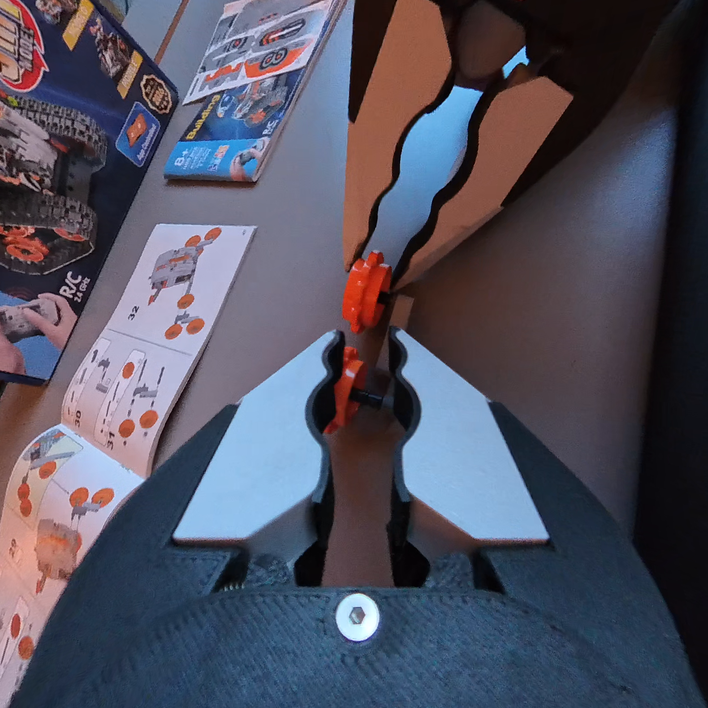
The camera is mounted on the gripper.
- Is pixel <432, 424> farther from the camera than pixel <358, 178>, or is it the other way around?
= pixel <358, 178>
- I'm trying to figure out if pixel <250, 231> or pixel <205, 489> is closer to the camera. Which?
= pixel <205, 489>
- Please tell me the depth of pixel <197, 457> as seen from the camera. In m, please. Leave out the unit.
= 0.081
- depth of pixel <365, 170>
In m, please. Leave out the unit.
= 0.149
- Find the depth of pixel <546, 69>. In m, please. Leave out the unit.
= 0.125
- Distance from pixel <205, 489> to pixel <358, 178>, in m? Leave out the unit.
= 0.130
